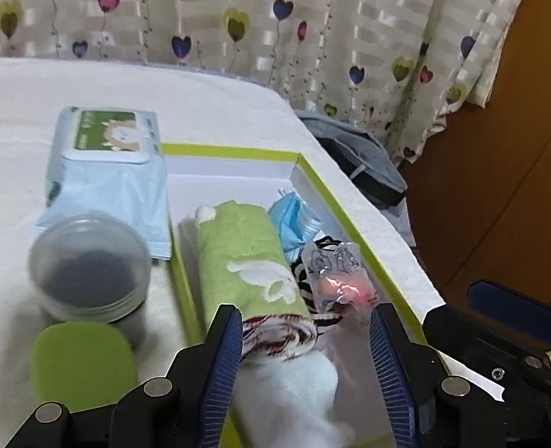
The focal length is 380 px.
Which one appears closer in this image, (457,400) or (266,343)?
(457,400)

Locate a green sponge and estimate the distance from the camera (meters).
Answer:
[83,369], 0.137 meters

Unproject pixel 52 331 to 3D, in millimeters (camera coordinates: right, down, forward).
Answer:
(-100, 48, 144)

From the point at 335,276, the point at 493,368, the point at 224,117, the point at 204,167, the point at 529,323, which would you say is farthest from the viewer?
the point at 224,117

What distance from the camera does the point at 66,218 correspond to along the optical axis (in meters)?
0.19

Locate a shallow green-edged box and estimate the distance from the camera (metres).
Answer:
(185, 277), 0.226 metres

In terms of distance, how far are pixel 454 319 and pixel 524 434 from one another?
7.7cm

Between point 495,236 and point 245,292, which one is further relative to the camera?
point 495,236

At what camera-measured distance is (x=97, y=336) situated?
15.1 cm

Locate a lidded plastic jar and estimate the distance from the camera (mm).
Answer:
[90, 269], 179 mm

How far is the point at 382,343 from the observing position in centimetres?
10.0

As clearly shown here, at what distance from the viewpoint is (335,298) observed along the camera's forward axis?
0.789ft

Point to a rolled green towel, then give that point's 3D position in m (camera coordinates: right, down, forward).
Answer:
[246,258], at (-0.017, 0.020, 0.218)

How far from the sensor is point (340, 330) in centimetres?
26.6

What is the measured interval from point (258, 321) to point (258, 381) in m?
0.03

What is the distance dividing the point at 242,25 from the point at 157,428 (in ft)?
2.63

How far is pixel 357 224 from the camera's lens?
1.262ft

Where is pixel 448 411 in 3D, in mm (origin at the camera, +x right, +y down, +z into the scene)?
(37, 41, 69)

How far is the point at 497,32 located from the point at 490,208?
48.7cm

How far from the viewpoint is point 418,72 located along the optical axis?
0.92 m

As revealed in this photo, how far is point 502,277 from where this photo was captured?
88.1 centimetres

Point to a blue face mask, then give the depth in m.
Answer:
[296,215], 0.302 m
